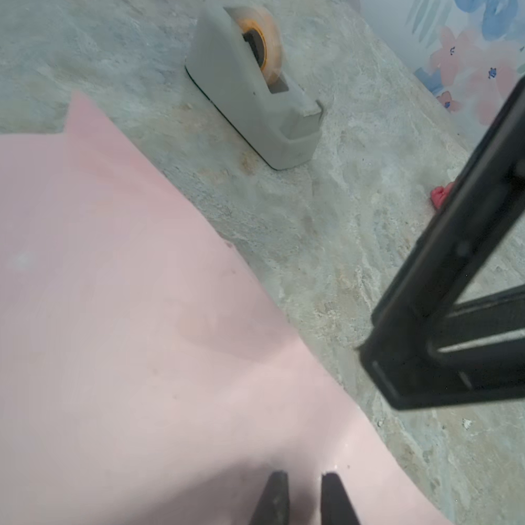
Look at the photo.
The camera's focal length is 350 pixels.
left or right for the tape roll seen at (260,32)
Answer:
Left
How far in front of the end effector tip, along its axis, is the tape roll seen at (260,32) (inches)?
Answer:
9.3 in
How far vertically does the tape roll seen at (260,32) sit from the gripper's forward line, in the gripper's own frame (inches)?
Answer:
Up 4.9 in
